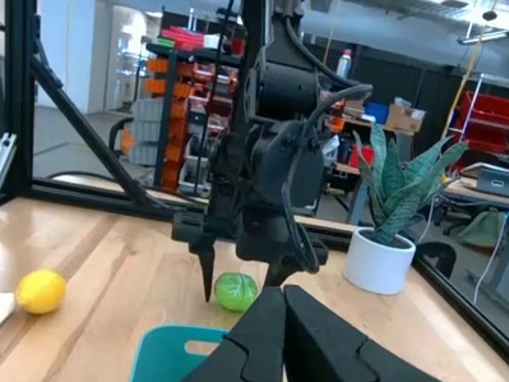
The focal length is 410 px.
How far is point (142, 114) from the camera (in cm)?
236.1
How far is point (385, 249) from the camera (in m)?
0.56
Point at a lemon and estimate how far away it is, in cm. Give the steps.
Pixel: (41, 288)
Opposite edges: (40, 270), (40, 313)
Size in the image = 313 - 270 = 43 px
Physical size ~ 4.1 cm
Depth = focal length * physical size / size in the image = 410 * 4.1 / 43 = 39.1 cm
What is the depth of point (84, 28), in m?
4.08
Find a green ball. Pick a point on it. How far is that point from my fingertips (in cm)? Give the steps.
Where the fingertips would meet: at (280, 300), depth ~ 10.9 cm
Green ball: at (236, 289), depth ~ 45.3 cm
Ahead = object depth - fingertip depth = 45.3 - 10.9 = 34.4 cm
Right of the fingertips ~ -1.4 cm
Down from the fingertips ~ 4.6 cm
Total distance = sqrt(ahead**2 + right**2 + down**2) = sqrt(34.4**2 + (-1.4)**2 + 4.6**2) = 34.7 cm
